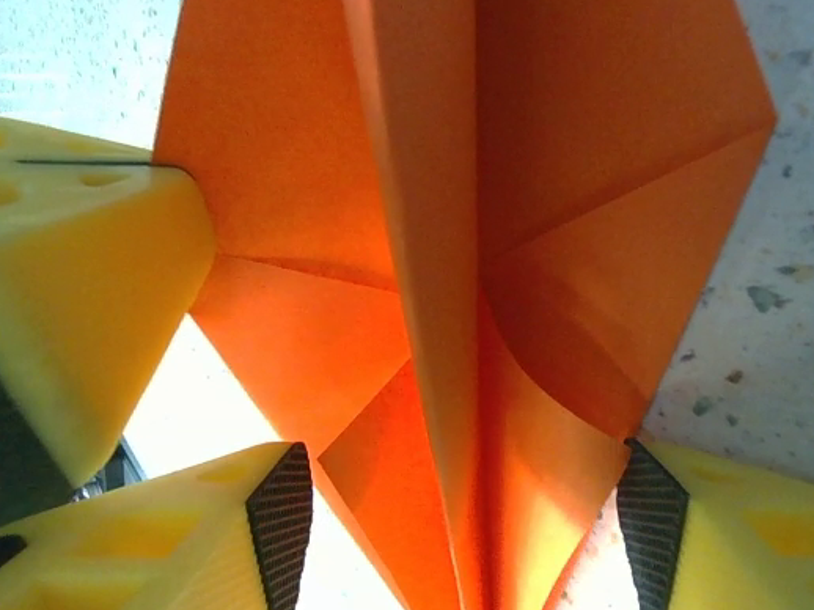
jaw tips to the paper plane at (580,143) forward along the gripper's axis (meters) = 0.017
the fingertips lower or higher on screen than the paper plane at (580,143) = lower
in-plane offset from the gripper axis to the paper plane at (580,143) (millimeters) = right by 16, up by 46
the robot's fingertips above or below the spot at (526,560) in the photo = above
